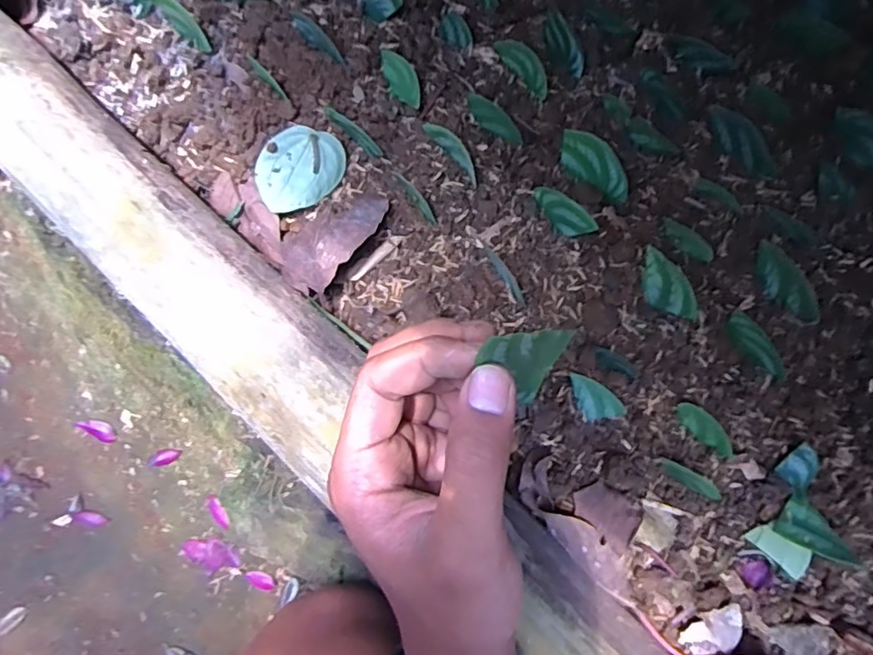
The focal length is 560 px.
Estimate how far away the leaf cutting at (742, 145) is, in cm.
36.1
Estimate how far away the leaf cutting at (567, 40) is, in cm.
38.4
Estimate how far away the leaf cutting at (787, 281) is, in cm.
33.3
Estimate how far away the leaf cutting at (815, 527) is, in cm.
29.4
